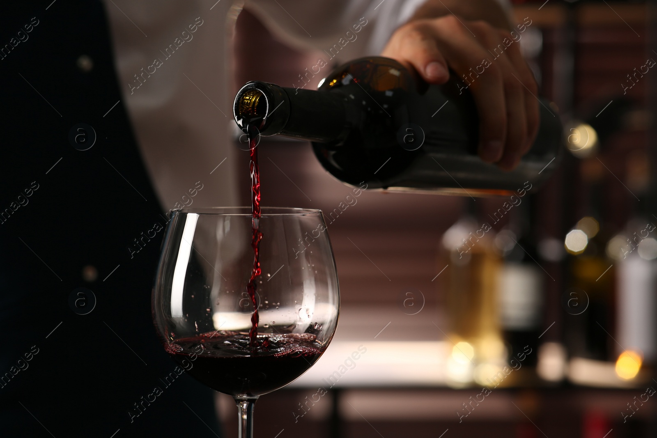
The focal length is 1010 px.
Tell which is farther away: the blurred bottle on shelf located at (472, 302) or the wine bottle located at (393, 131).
blurred bottle on shelf

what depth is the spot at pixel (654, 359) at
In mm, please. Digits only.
1223

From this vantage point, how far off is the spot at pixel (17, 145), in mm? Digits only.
802

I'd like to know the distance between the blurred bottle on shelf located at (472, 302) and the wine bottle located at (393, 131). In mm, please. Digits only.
600

